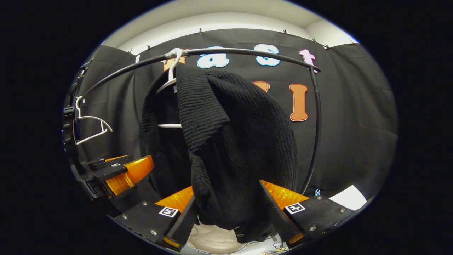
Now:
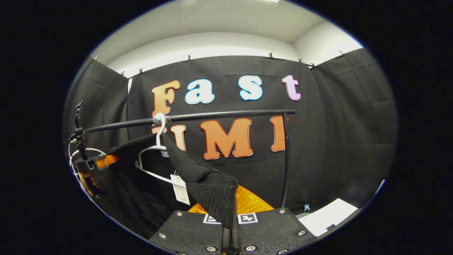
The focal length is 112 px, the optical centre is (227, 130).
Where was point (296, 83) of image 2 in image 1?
[312, 57]
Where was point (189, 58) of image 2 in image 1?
[201, 30]
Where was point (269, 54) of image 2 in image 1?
[283, 30]
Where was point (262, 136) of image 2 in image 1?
[281, 104]
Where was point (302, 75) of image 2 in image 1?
[318, 53]
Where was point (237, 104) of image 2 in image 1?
[254, 68]
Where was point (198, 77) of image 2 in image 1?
[211, 44]
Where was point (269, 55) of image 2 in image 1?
[284, 31]
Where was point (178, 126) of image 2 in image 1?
hidden
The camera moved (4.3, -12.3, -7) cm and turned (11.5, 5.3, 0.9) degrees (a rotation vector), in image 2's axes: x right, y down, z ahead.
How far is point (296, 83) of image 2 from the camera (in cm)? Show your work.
Same point in image 1: (312, 57)
Lens distortion: too large to triangulate
Depth by eye ≈ 91.6 cm
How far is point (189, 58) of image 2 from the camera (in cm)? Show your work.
Same point in image 1: (201, 30)
Lens distortion: too large to triangulate
Depth by eye ≈ 87.4 cm
